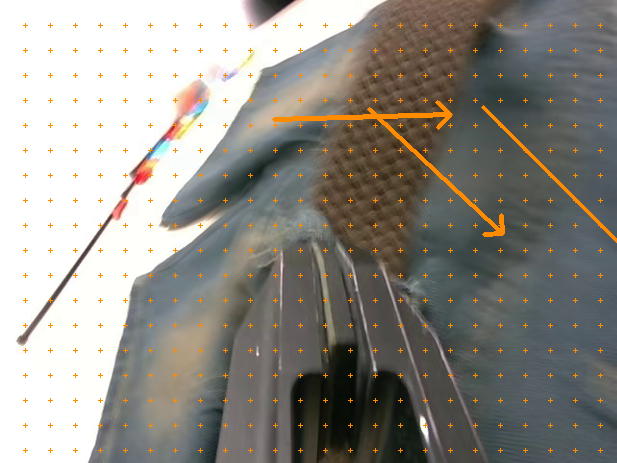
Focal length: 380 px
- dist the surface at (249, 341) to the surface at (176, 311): 23.8 cm.
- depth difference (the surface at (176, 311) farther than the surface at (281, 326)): 21.8 cm.
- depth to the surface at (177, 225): 39.5 cm.
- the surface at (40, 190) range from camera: 52.1 cm.
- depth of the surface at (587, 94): 16.3 cm.
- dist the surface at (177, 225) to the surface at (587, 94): 35.1 cm.
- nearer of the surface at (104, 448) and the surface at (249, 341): The surface at (249, 341).
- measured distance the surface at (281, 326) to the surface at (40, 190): 59.2 cm.
